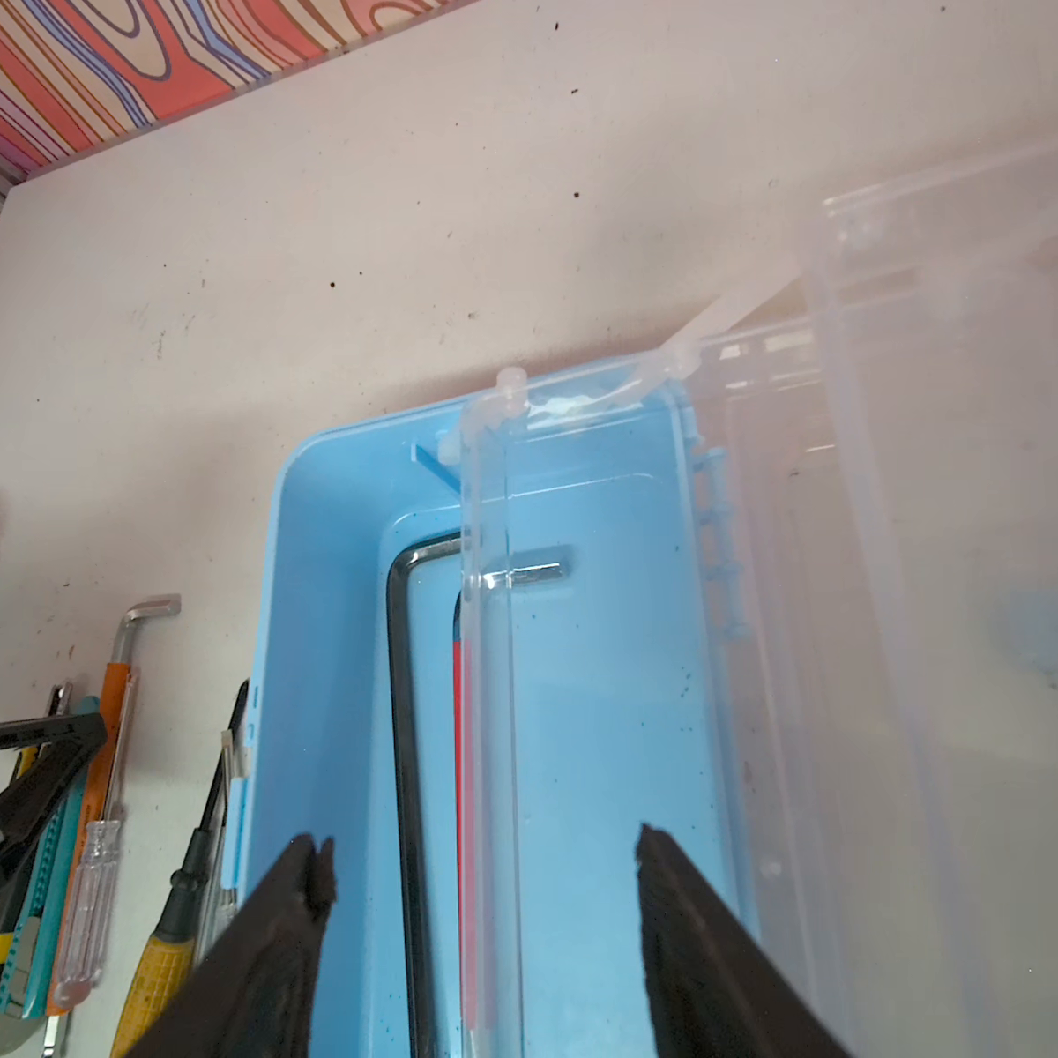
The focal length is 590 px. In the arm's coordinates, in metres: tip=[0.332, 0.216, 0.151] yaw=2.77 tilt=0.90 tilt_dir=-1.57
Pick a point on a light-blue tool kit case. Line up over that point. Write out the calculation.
Light-blue tool kit case: at (963, 585)
Going straight down, the gripper lands at: (624, 805)
Error right in the picture ≈ 0.115 m
Error up in the picture ≈ 0.063 m
Picture right, in the arm's axes = (cos(yaw), sin(yaw)) = (cos(2.77), sin(2.77)) = (-0.932, 0.363)
Picture up, in the arm's axes = (-sin(yaw), cos(yaw)) = (-0.363, -0.932)
Move = error right · picture right + error up · picture up = 0.115 · (-0.932, 0.363) + 0.063 · (-0.363, -0.932) = (-0.130, -0.017) m
Goal = tip + move = (0.332, 0.216) + (-0.130, -0.017) = (0.202, 0.199) m
Distance to move = √((-0.130)² + (-0.017)²) = 0.131 m
Lined up before the move (within 0.02 m)? 0.131 ≥ 0.02, so no
